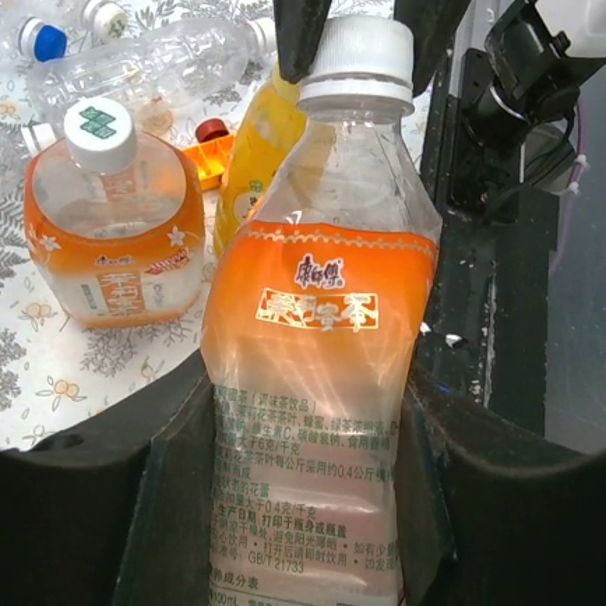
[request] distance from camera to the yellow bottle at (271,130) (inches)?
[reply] 11.2 inches
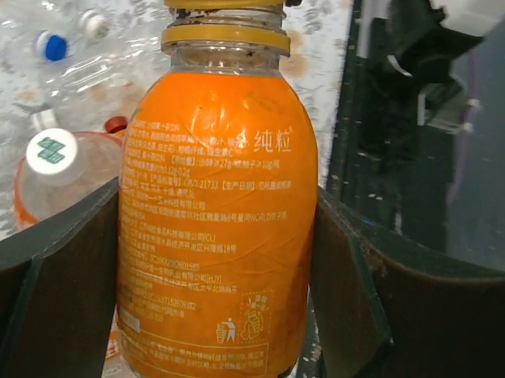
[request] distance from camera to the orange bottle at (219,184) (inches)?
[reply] 3.8 inches
